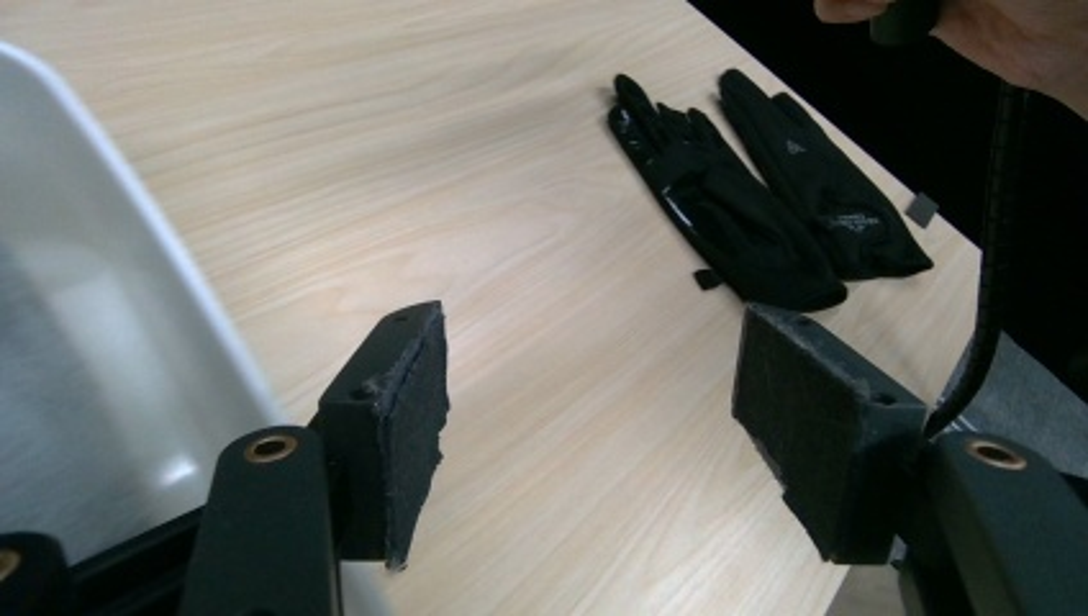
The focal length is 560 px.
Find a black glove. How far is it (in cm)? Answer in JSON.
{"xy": [848, 214], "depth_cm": 40.7}
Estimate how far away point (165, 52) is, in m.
0.308
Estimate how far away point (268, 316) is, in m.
0.245
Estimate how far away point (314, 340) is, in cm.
24.6
